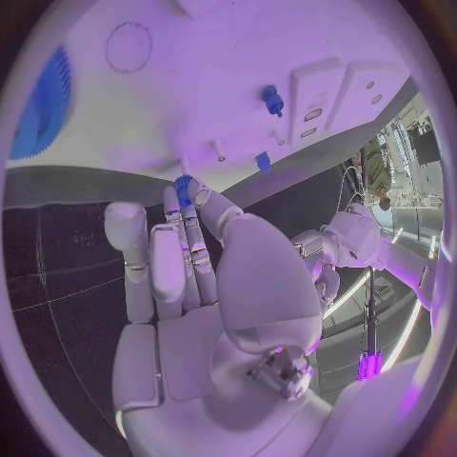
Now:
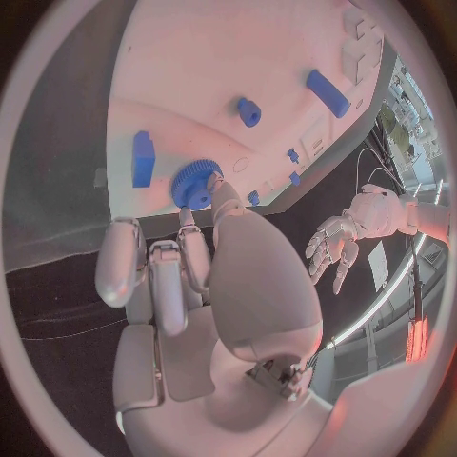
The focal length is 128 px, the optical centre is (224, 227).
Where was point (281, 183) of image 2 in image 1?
[241, 162]
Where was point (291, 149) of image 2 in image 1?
[272, 89]
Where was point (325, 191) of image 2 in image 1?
[289, 200]
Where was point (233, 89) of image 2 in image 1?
moved
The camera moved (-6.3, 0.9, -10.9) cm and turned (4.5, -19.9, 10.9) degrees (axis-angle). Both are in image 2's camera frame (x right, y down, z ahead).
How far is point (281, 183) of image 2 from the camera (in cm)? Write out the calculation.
In image 1: (241, 162)
Lens distortion: too large to triangulate
Depth by eye ≈ 28.8 cm
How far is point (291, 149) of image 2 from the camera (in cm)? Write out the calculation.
In image 1: (272, 89)
Lens distortion: too large to triangulate
Depth by eye ≈ 17.7 cm
